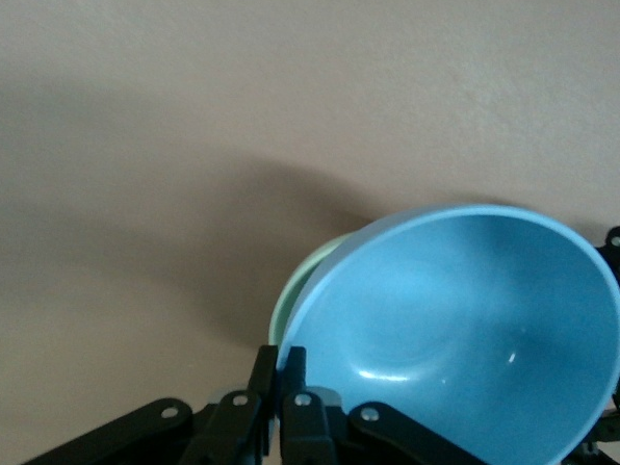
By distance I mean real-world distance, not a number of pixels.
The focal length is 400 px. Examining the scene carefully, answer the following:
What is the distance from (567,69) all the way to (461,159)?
0.084 metres

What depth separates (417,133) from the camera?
0.258 metres

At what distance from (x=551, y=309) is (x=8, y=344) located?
0.339 m

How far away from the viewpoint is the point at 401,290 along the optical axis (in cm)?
18.4

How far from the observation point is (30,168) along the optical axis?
247mm

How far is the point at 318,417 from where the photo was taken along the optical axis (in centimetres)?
11.0

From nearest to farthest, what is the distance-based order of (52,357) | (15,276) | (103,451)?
1. (103,451)
2. (15,276)
3. (52,357)

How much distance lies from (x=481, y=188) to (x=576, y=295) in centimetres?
13.1

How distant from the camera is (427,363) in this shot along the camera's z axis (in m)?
0.197

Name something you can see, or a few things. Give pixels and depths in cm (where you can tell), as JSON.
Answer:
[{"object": "blue bowl", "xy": [470, 332], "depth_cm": 19.1}, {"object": "green bowl", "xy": [303, 278]}]

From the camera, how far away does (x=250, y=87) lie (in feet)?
0.794

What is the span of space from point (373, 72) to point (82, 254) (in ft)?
0.729

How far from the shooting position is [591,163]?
271 millimetres

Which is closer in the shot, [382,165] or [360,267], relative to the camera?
[360,267]

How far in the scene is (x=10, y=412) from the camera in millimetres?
301

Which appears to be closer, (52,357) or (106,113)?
(106,113)

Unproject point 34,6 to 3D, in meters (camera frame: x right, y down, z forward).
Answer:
(-0.153, -0.125, 0.221)

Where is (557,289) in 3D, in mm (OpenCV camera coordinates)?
(98, 23, 159)
